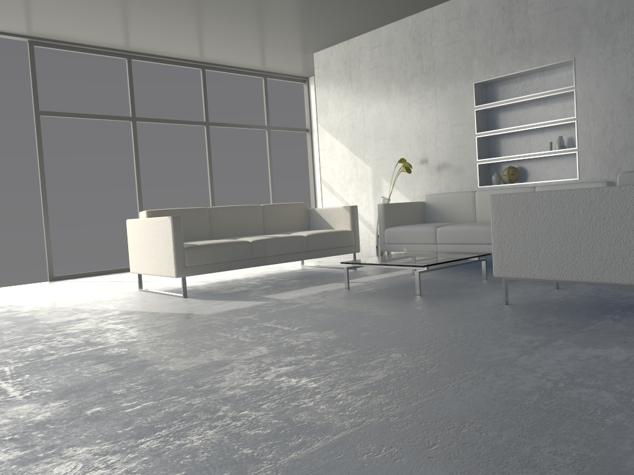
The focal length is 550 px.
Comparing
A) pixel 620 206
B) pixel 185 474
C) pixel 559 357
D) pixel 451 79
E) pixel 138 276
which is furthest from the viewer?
pixel 451 79

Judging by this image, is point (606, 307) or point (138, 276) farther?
point (138, 276)

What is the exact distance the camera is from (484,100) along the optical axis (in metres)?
5.26

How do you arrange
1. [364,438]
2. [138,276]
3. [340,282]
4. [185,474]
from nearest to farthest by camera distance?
[185,474], [364,438], [340,282], [138,276]

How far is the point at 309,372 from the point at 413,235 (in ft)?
9.82

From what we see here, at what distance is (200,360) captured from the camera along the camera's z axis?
220 centimetres

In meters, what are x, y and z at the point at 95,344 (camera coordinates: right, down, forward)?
(-1.05, 0.51, 2.60)

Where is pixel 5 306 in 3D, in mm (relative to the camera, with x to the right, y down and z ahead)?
(-2318, 513, 4083)

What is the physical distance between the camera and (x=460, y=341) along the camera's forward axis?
2.24 meters

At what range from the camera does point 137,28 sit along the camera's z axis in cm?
549

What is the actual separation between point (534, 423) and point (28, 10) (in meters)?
5.31

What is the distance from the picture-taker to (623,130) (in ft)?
13.9

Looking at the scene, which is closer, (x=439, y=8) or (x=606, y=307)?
(x=606, y=307)

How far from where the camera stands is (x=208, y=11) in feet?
16.9

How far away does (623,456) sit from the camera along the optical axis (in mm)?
1179

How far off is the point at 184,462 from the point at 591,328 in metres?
1.80

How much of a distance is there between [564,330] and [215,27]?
15.3ft

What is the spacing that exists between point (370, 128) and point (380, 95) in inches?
15.0

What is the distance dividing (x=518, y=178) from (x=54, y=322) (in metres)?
3.98

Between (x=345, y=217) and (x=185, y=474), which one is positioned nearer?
(x=185, y=474)

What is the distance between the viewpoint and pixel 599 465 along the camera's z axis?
1.15 m

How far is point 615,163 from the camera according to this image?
4.29 m

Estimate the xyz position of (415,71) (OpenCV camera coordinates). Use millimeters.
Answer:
(1009, -1709, 5645)
